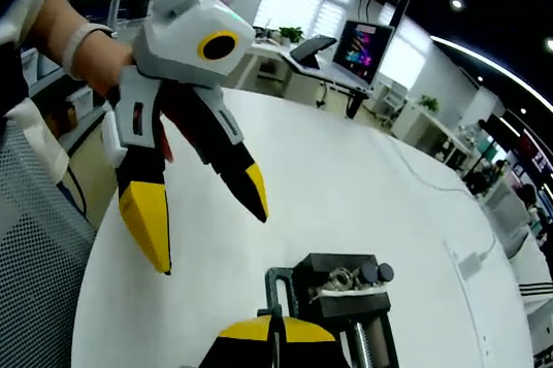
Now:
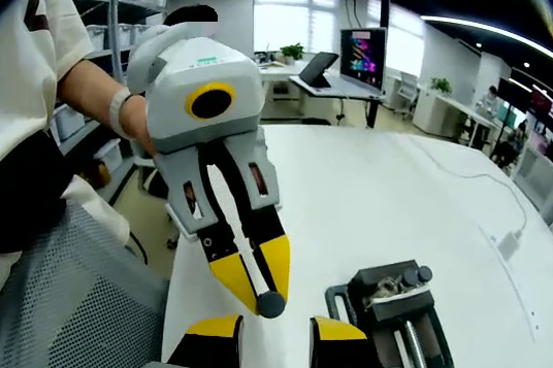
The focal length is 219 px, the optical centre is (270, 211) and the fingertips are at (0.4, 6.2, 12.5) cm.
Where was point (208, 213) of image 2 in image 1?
[147, 136]
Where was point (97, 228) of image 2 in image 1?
[31, 156]
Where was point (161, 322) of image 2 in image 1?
[83, 276]
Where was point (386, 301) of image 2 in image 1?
[336, 295]
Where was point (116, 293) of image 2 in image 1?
[39, 234]
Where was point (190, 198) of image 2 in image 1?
[135, 118]
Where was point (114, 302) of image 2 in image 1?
[35, 244]
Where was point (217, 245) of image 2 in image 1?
[144, 170]
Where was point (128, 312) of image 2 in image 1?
[48, 259]
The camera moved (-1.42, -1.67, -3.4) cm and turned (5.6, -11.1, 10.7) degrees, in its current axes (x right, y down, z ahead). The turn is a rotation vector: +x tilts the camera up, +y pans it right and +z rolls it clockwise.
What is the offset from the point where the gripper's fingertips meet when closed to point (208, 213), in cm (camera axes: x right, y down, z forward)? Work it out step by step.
Match in image 1: (147, 136)
Lens distortion: too large to triangulate
Estimated depth ≈ 13.7 cm
Right of the camera = (x - centre x) * depth / focal length = (208 - 270) * 13.7 / 219 = -3.9 cm
Down from the camera = (y - centre y) * depth / focal length = (213 - 211) * 13.7 / 219 = 0.1 cm
Offset = (right, down, depth) - fingertips = (-3.9, 0.1, 13.7) - (0.4, 6.2, 12.5) = (-4.3, -6.1, 1.2) cm
Would closing now pinch that exact spot? no
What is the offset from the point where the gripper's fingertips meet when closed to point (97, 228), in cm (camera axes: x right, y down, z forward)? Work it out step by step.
Match in image 1: (31, 156)
Lens distortion: too large to triangulate
Estimated depth ≈ 17.1 cm
Right of the camera ≈ -17.5 cm
Down from the camera ≈ 1.7 cm
Offset = (right, down, depth) - fingertips = (-17.5, 1.7, 17.1) - (0.4, 6.2, 12.5) = (-17.9, -4.5, 4.6) cm
Would closing now pinch that exact spot? no
